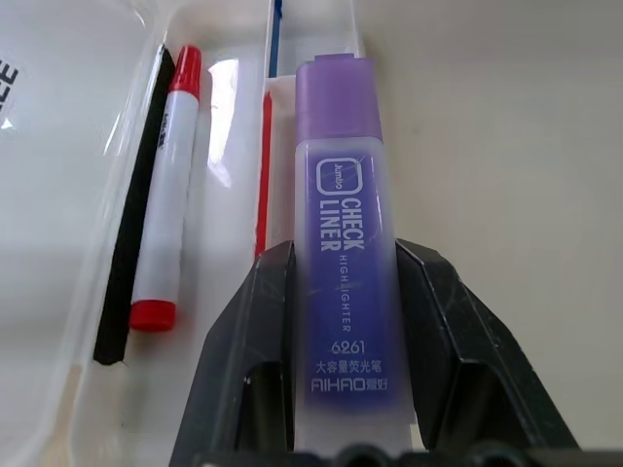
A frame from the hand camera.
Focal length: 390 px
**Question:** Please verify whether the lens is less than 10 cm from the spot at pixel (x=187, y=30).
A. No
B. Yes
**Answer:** A

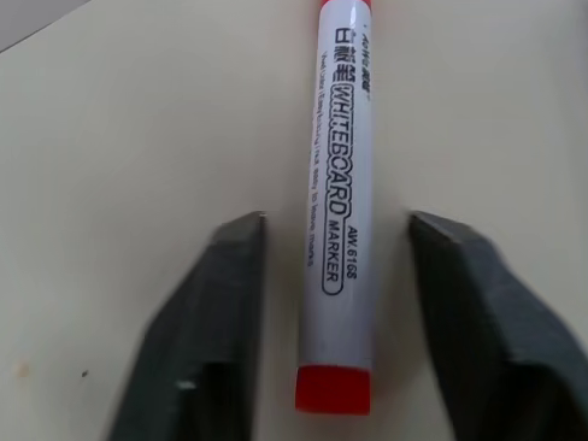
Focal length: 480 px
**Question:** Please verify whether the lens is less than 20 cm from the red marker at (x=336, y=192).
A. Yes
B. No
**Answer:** A

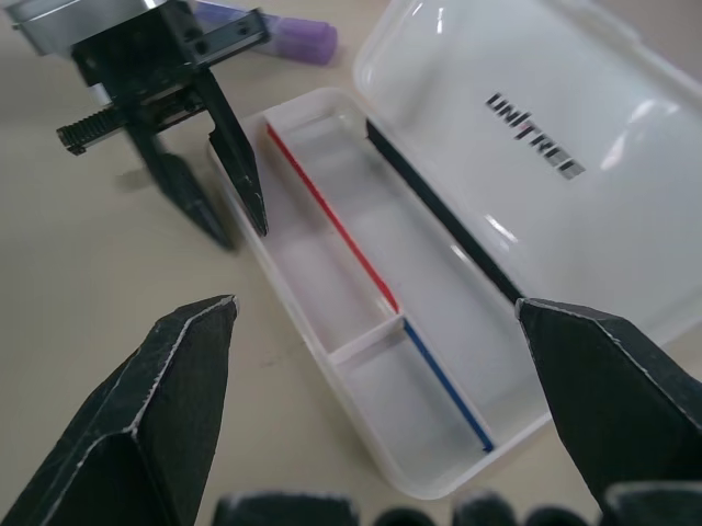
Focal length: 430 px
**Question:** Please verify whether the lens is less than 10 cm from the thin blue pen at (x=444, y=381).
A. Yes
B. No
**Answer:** B

